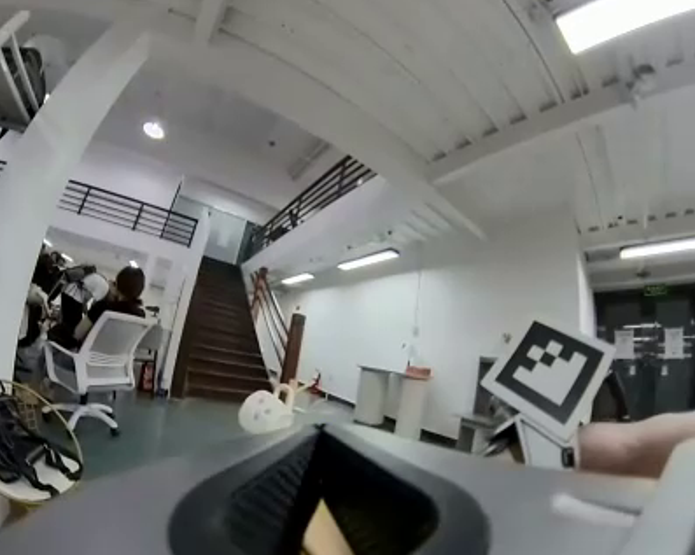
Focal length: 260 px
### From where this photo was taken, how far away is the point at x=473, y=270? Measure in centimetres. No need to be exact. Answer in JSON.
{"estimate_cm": 305}

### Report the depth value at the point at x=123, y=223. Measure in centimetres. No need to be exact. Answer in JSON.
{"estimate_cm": 498}

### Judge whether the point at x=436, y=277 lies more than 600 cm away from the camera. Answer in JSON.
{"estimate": false}

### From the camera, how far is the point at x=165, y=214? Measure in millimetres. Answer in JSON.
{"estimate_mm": 5733}

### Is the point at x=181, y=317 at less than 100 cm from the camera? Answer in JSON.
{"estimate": false}

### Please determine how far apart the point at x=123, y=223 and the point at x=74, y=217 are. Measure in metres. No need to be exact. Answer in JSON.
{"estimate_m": 1.19}

